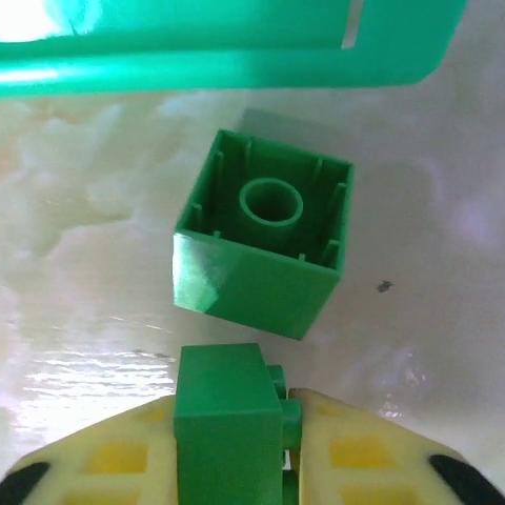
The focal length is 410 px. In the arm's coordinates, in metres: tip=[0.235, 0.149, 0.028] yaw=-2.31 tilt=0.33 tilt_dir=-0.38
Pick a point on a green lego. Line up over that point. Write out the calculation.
Green lego: pixel (222, 404)
Where the gripper would land: (237, 413)
Error right in the image ≈ -0.001 m
Error up in the image ≈ 0.011 m
Image right, in the arm's axes = (cos(yaw), sin(yaw)) = (cos(-2.31), sin(-2.31)) = (-0.674, -0.739)
Image up, in the arm's axes = (-sin(yaw), cos(yaw)) = (0.739, -0.674)
Move = error right · image right + error up · image up = -0.001 · (-0.674, -0.739) + 0.011 · (0.739, -0.674) = (0.009, -0.007) m
Goal = tip + move = (0.235, 0.149) + (0.009, -0.007) = (0.244, 0.142) m
Distance to move = √(0.009² + (-0.007)²) = 0.011 m
Already lined up (within 0.02 m)? 0.011 < 0.02, so yes
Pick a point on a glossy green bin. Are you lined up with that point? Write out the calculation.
Glossy green bin: pixel (155, 63)
Where the gripper would land: (237, 413)
Error right in the image ≈ -0.010 m
Error up in the image ≈ 0.071 m
Image right, in the arm's axes = (cos(yaw), sin(yaw)) = (cos(-2.31), sin(-2.31)) = (-0.674, -0.739)
Image up, in the arm's axes = (-sin(yaw), cos(yaw)) = (0.739, -0.674)
Move = error right · image right + error up · image up = -0.010 · (-0.674, -0.739) + 0.071 · (0.739, -0.674) = (0.059, -0.040) m
Goal = tip + move = (0.235, 0.149) + (0.059, -0.040) = (0.294, 0.109) m
Distance to move = √(0.059² + (-0.040)²) = 0.071 m
Lined up (within 0.02 m)? 0.071 ≥ 0.02, so no
